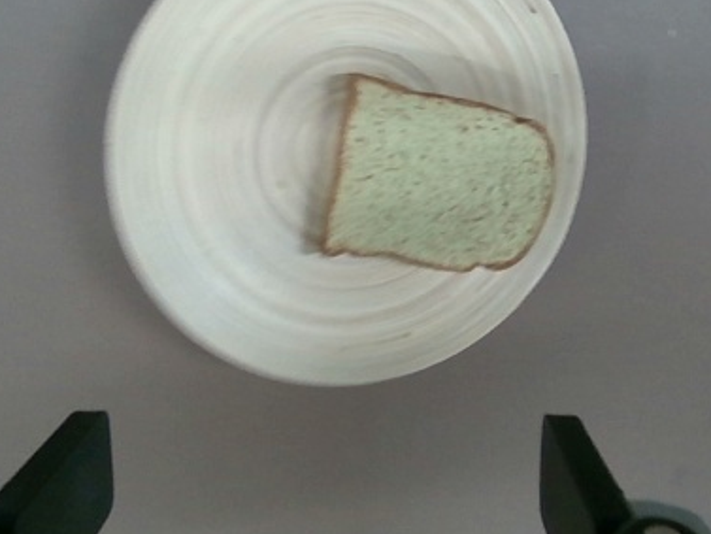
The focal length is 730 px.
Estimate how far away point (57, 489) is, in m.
0.127
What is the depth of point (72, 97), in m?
0.437
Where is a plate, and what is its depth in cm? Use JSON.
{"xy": [215, 134], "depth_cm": 44.5}
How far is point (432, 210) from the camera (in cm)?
47.3
